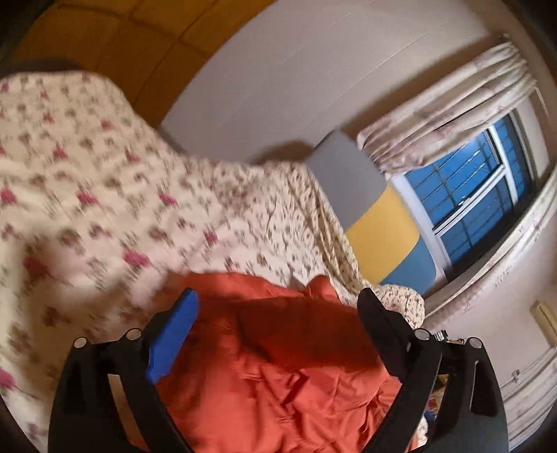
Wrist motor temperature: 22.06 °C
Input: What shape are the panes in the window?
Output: The window panes are rectangular.
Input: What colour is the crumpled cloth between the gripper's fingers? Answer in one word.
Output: Red
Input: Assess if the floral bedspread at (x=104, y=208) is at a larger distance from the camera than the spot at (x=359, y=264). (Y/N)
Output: N
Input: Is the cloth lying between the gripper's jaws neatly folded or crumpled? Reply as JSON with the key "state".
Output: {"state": "crumpled"}
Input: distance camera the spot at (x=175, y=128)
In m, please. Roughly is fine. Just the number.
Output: 1.30
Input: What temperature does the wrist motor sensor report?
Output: The wrist motor sensor reports 22.06 °C.
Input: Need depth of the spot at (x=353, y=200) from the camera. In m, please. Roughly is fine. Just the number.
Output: 0.97
